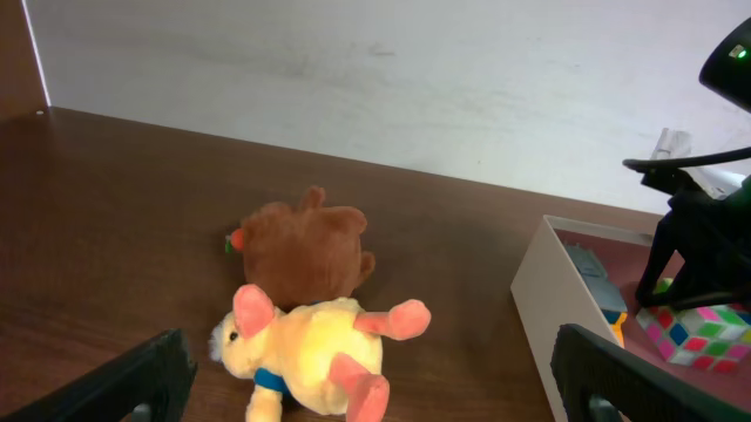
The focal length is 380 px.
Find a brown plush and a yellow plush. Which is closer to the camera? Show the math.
Brown plush: at (306, 261), depth ~ 28.9 cm
Yellow plush: at (309, 351), depth ~ 21.9 cm
Depths: 21.9 < 28.9
Closer: yellow plush
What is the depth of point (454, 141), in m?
0.602
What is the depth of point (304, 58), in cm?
55.5
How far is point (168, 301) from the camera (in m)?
0.312
